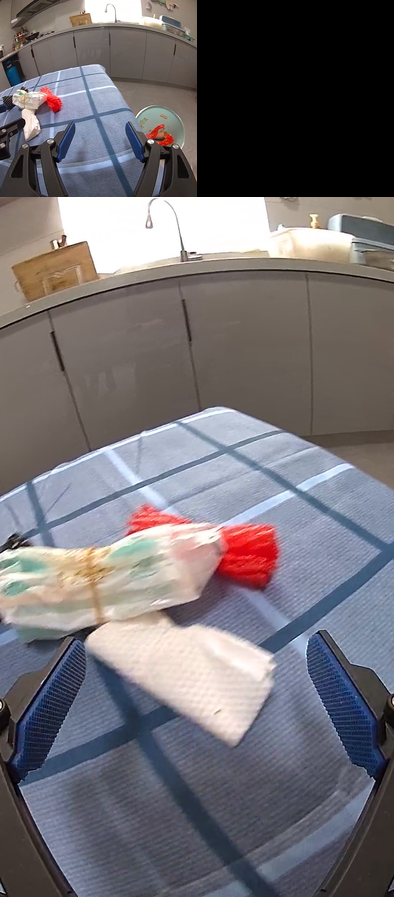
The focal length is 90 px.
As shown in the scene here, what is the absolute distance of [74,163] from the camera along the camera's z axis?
0.403 feet

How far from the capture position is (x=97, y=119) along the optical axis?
19.6 cm

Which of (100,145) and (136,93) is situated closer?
(100,145)

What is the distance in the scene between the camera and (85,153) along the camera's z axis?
0.450 ft

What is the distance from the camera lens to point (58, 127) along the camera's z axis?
18.4 centimetres

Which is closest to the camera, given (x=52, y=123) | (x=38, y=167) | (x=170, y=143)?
(x=38, y=167)

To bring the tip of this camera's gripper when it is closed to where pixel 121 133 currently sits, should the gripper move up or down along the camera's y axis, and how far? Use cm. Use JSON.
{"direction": "down", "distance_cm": 2.7}

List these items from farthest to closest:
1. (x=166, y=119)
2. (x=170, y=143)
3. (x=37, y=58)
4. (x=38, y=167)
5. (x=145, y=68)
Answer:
(x=37, y=58) > (x=145, y=68) > (x=166, y=119) > (x=170, y=143) > (x=38, y=167)

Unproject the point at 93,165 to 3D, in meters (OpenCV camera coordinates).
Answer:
(-0.008, 0.105, 0.120)

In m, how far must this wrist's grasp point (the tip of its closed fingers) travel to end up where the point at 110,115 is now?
0.076

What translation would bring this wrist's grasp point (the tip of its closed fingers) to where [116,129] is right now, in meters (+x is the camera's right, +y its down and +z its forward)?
(0.031, 0.022, 0.041)

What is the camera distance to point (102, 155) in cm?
13.3

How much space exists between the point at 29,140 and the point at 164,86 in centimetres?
149.0

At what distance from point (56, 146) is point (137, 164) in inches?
4.90

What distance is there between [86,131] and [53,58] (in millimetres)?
1346

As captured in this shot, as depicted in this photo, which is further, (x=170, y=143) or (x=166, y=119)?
(x=166, y=119)

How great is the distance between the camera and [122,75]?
116.3 centimetres

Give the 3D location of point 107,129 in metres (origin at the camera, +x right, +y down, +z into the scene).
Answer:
(0.016, 0.060, 0.173)

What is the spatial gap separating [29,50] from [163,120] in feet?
6.099

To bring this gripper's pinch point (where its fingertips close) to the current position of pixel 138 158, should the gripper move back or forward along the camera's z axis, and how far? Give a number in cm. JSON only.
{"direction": "back", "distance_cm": 6.3}

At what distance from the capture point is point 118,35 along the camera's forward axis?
33.43 inches

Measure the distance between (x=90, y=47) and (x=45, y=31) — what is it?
1.320m

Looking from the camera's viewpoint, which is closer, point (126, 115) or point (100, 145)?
point (100, 145)

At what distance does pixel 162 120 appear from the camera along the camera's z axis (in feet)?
1.127

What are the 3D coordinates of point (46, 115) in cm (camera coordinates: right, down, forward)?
(-13.5, 4.2, 21.3)

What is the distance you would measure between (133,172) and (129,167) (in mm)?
12

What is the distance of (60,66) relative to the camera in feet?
4.046
